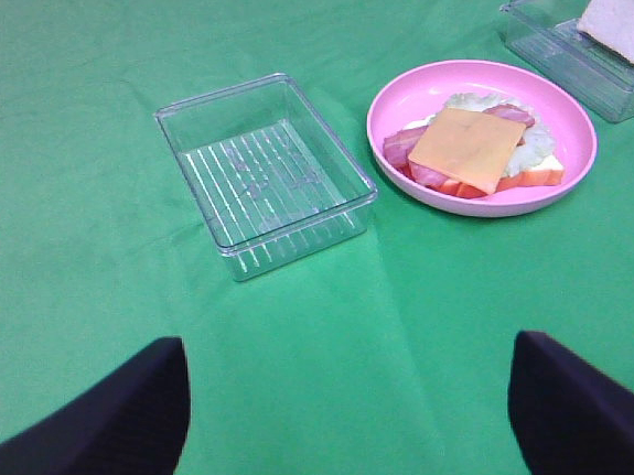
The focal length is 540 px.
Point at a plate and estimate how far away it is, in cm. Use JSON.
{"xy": [417, 94], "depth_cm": 57.3}
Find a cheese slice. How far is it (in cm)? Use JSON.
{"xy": [468, 146], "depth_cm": 49.3}
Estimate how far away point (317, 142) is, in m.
0.515
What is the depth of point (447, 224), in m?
0.474
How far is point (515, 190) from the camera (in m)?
0.491
